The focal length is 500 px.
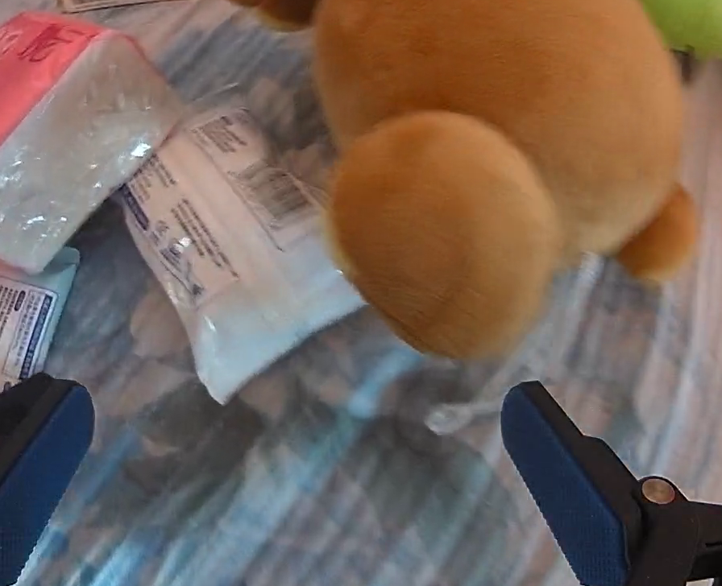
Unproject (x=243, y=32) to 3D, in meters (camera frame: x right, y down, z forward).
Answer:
(-0.054, -0.125, 0.211)

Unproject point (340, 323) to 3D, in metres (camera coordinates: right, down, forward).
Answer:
(-0.006, 0.009, 0.155)

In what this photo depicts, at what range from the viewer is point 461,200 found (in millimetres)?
72

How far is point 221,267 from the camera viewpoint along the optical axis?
0.462 feet

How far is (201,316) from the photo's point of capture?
0.140 metres

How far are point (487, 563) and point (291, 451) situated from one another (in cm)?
6.7

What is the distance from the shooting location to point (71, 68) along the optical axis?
122mm

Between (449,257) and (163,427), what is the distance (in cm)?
11.1

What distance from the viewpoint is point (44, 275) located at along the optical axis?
0.510 ft

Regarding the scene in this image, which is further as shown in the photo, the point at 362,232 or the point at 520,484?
the point at 520,484

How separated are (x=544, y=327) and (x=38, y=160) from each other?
0.550ft

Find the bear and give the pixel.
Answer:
(478,117)

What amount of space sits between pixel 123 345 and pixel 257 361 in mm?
50

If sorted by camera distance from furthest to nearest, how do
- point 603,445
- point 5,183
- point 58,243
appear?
point 58,243
point 5,183
point 603,445

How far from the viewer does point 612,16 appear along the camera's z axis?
3.22 inches

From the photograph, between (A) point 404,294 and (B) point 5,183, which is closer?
(A) point 404,294

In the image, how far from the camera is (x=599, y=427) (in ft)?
0.455

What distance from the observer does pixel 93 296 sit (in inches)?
6.30
